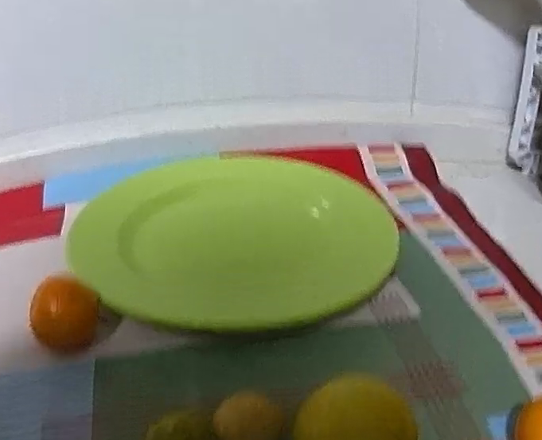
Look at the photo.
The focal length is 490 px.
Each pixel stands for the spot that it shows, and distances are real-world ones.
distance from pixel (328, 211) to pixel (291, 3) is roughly 199 millimeters
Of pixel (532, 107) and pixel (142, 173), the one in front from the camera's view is pixel (142, 173).
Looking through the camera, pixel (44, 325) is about 228 millimeters away.
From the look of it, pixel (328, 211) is 362 millimeters from the camera.
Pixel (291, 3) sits 415 millimeters from the camera.
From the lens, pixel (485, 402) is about 222 millimeters away.
